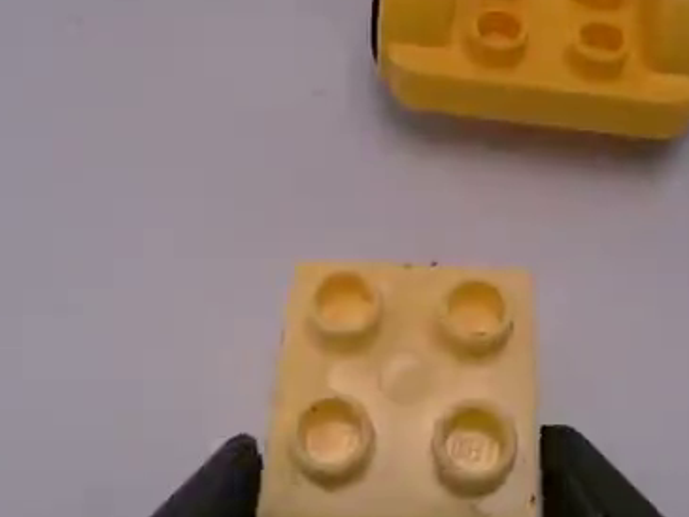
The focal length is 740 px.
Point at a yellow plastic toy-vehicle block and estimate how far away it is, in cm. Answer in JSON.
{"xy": [399, 495], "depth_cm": 8.0}
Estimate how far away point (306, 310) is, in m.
0.09
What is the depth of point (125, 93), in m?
0.14
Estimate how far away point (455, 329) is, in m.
0.09
